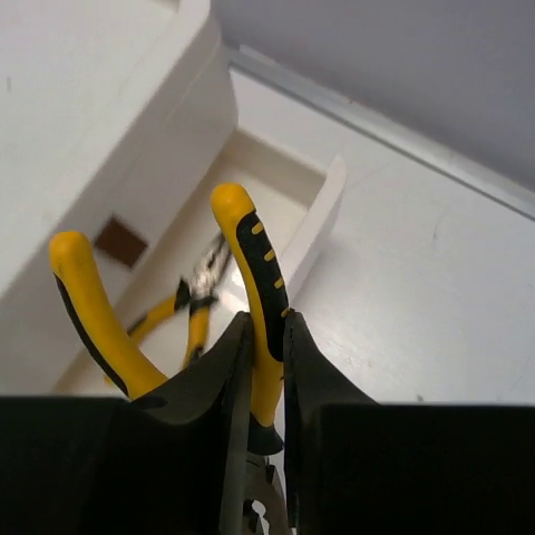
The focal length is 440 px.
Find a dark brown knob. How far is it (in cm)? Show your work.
Position in the image: (119, 240)
Opposite edges: (109, 258), (131, 229)
Apparent size = sqrt((131 - 109)^2 + (258 - 229)^2) = 36 px
Actual size ≈ 2.0 cm
Distance = focal length * actual size / apparent size = 440 * 2.0 / 36 = 24.4 cm
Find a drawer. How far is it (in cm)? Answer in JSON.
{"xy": [314, 217], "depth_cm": 29.1}
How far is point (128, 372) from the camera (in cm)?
13.7
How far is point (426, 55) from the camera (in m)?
0.376
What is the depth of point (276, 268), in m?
0.128
